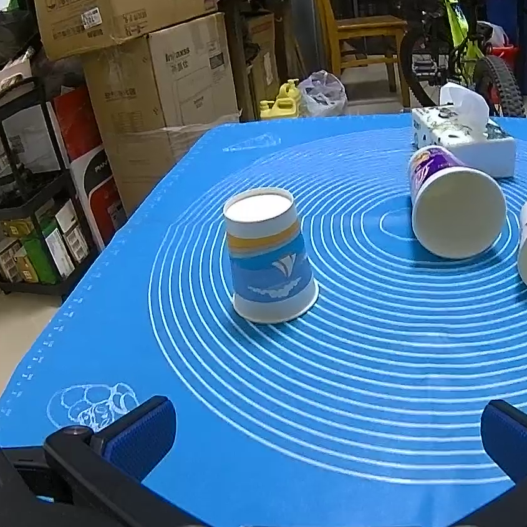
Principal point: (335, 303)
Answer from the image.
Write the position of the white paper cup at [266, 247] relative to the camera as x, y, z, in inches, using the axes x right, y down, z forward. (-1.8, -1.2, 12.6)
